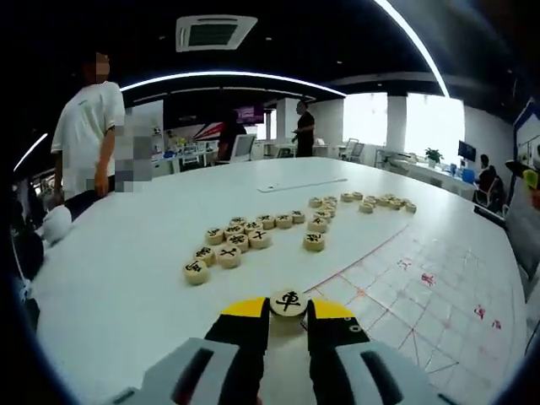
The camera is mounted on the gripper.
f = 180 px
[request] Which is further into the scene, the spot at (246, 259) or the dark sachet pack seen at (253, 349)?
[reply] I can't spot any dark sachet pack.
[request] At which pixel can you see a chessboard, and how far away, in inches?
[reply] (422, 295), 4.8 inches
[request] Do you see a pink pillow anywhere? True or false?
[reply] False.
